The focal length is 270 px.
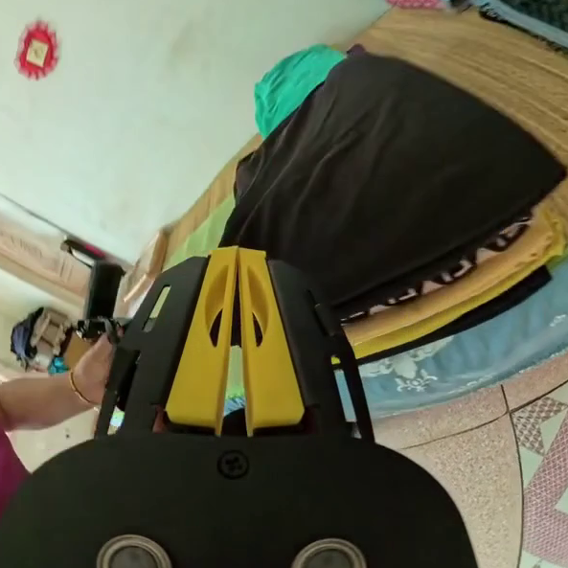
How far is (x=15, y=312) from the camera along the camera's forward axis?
6.980 feet

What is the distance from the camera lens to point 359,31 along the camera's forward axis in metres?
0.749

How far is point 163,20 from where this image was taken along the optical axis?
0.631 m

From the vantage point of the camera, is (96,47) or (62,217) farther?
(62,217)

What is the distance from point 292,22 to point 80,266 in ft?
6.906

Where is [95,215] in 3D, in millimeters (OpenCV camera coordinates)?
(-1103, -392, 1294)

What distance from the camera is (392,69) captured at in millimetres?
245

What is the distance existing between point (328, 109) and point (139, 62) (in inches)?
39.33

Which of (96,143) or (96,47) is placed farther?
(96,143)

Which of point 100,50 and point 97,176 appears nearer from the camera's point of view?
point 100,50

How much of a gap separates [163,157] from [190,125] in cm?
21.4

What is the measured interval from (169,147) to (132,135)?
187 mm

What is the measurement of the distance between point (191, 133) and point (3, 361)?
321.6cm

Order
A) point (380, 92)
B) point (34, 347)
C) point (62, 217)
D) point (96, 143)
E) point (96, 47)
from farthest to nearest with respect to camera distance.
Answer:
point (34, 347) > point (62, 217) > point (96, 143) > point (96, 47) > point (380, 92)

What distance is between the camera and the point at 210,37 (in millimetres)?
726

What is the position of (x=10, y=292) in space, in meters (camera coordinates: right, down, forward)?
(-2.742, 0.170, 1.819)

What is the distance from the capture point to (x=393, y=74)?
0.242 metres

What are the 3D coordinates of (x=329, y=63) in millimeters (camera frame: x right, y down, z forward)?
(156, -609, 603)

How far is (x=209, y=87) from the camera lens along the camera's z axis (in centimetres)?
88.6

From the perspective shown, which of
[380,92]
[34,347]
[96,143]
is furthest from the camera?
[34,347]

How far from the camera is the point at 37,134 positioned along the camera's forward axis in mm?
841

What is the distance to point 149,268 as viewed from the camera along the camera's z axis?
1225 mm

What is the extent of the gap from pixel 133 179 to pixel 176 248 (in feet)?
1.446
